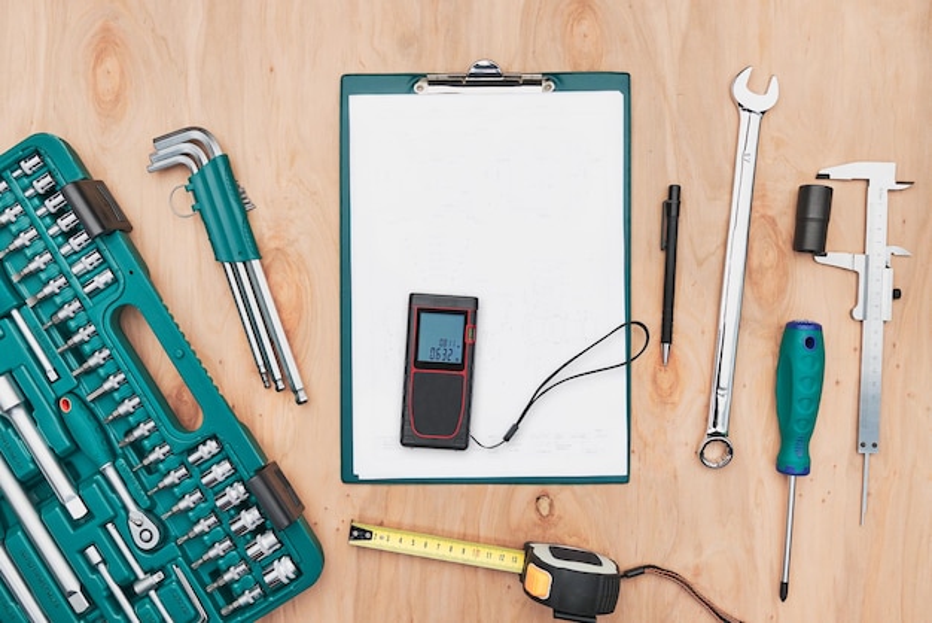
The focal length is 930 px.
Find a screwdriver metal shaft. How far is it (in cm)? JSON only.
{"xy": [788, 537], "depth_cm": 72.1}
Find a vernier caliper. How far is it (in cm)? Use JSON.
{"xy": [871, 291], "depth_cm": 72.2}
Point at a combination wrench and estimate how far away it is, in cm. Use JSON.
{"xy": [734, 264], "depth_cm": 71.9}
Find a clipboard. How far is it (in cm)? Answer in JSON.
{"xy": [498, 246], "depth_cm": 72.1}
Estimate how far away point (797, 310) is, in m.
0.73
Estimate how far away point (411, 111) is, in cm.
71.9
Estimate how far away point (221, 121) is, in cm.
72.4
